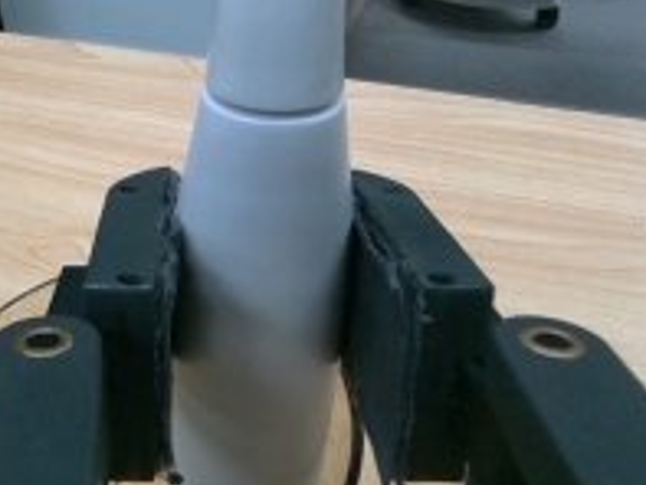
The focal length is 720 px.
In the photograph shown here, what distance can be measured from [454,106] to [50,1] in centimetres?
134.2

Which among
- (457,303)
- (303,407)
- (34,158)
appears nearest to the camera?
(457,303)

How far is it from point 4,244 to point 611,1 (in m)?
1.815

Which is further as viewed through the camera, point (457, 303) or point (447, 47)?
point (447, 47)

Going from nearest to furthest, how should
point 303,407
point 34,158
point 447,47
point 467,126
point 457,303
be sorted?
point 457,303 → point 303,407 → point 34,158 → point 467,126 → point 447,47

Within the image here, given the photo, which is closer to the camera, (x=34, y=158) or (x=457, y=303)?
(x=457, y=303)

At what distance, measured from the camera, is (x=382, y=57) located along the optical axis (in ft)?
5.233

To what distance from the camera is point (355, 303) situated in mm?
95

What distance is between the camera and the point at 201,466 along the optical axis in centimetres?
10.4

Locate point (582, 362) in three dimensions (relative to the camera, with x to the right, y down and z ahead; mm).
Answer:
(23, 11, 72)

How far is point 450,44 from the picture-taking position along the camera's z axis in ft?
5.375

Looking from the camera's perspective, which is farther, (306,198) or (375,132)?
(375,132)

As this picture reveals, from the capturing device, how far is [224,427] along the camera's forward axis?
9.8 centimetres

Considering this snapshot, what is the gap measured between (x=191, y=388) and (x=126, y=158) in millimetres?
269

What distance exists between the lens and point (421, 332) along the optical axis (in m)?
0.077

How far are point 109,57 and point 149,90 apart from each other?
5.4 cm

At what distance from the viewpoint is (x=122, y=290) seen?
0.071 m

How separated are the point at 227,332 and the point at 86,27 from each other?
1554 millimetres

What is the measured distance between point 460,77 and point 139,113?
4.079 ft

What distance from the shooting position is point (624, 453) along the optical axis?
61 millimetres

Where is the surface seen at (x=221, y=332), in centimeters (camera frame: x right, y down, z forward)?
(-1.3, 1.2, 9.2)

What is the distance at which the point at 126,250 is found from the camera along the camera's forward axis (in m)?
0.078

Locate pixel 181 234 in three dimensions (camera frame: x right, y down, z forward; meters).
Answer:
(-0.018, -0.001, 0.090)
